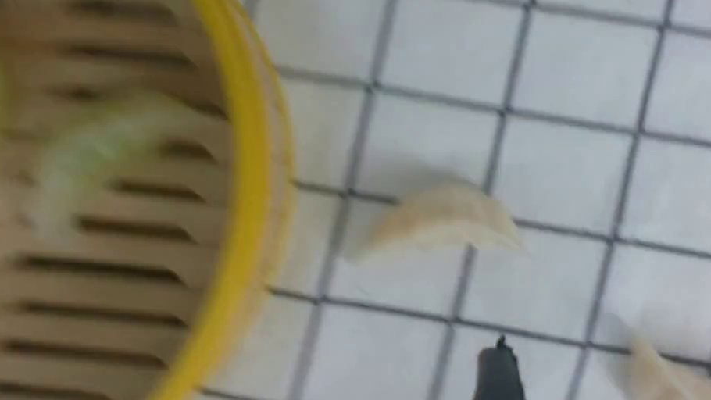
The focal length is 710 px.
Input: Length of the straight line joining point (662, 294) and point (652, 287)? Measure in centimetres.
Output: 0.5 cm.
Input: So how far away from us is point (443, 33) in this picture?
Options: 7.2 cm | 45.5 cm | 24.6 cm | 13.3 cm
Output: 24.6 cm
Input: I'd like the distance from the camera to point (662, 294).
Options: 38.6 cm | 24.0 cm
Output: 24.0 cm
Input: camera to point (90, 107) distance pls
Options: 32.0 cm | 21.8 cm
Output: 21.8 cm
